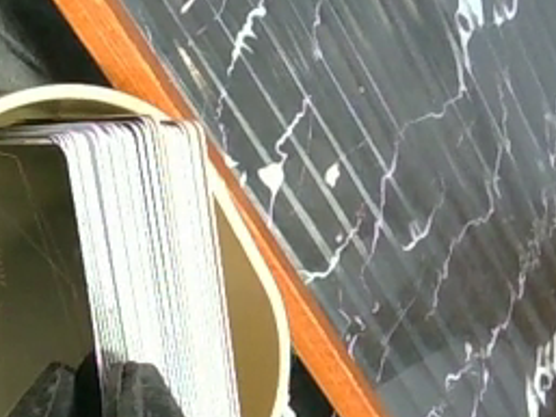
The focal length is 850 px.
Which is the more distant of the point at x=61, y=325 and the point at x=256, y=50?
The point at x=256, y=50
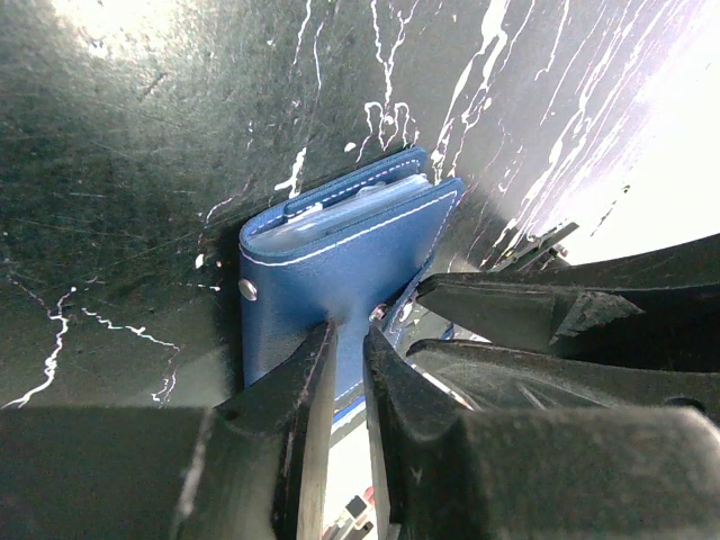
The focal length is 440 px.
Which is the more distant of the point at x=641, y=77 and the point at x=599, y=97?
The point at x=641, y=77
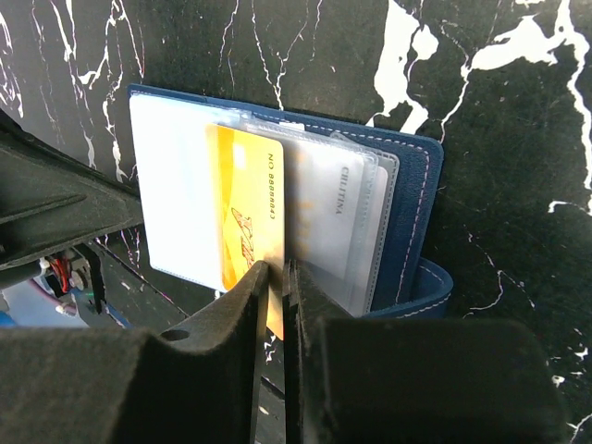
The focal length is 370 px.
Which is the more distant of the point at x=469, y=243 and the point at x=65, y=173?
The point at x=65, y=173
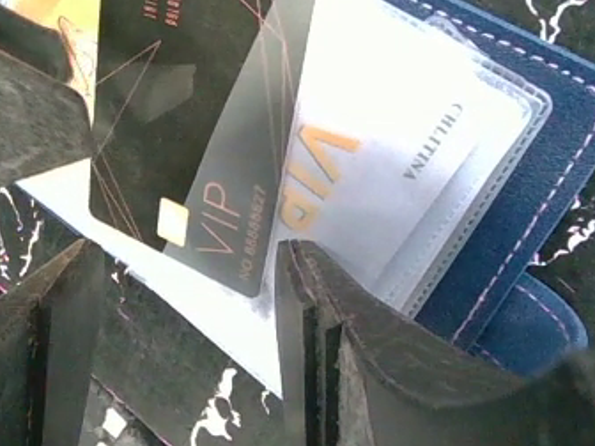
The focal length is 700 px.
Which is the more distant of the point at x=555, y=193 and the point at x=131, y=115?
The point at x=131, y=115
